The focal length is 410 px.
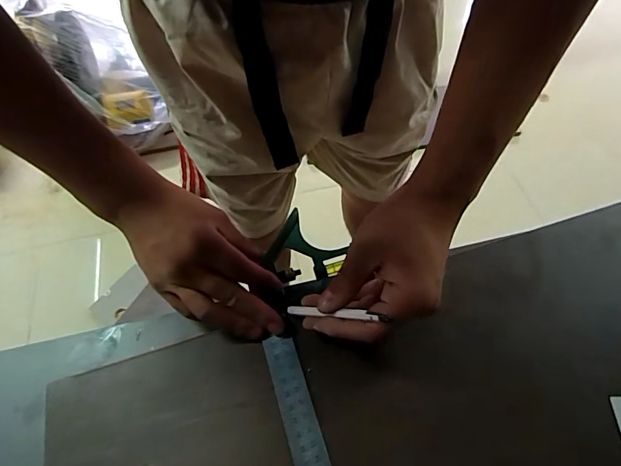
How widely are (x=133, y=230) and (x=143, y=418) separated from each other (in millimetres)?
148

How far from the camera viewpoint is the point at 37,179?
4.897ft

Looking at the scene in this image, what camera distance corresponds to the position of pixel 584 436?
0.298 metres

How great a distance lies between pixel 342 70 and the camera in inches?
18.07

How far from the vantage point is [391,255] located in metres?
0.295

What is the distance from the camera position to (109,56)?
1.617 m

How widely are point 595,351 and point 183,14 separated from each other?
0.472 m

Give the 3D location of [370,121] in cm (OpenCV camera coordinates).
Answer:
(7.9, -14.7, 54.3)

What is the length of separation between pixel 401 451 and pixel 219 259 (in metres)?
0.202

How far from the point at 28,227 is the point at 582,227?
1.570m

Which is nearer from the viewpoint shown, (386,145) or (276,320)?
(276,320)

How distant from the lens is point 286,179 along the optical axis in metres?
0.649

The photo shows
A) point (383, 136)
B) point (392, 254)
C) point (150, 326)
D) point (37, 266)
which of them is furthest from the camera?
point (37, 266)

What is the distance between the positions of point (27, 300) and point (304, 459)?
1299 millimetres

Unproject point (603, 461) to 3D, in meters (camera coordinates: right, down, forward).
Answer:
(0.206, 0.160, 0.288)

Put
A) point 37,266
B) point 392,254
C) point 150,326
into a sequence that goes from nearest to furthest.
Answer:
point 392,254 → point 150,326 → point 37,266

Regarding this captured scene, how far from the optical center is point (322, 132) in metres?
0.542

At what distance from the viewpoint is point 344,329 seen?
0.962ft

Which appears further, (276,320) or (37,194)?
(37,194)

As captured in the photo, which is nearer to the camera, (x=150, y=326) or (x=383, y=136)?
(x=150, y=326)

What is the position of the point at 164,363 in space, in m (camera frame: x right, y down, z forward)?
(-0.119, 0.107, 0.340)

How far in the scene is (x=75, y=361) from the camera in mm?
364

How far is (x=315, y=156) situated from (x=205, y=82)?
1.008 feet
